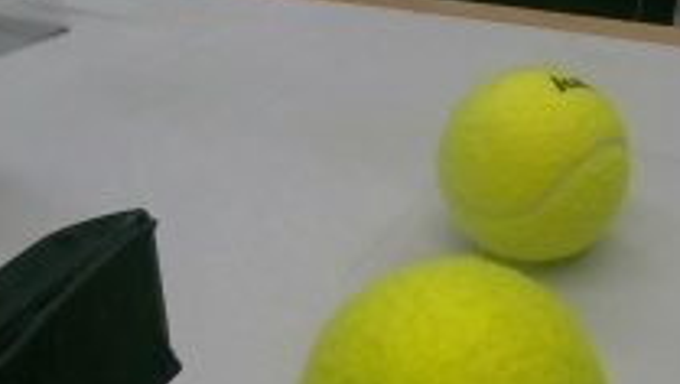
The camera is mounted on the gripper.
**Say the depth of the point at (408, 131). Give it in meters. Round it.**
About 0.35 meters.

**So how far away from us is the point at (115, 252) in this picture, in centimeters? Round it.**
About 8 centimeters.

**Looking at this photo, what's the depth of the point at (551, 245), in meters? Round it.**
About 0.22 meters.

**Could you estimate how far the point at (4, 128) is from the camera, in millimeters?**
About 386 millimeters.

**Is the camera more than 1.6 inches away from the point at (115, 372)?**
Yes.

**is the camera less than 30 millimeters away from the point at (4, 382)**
No.

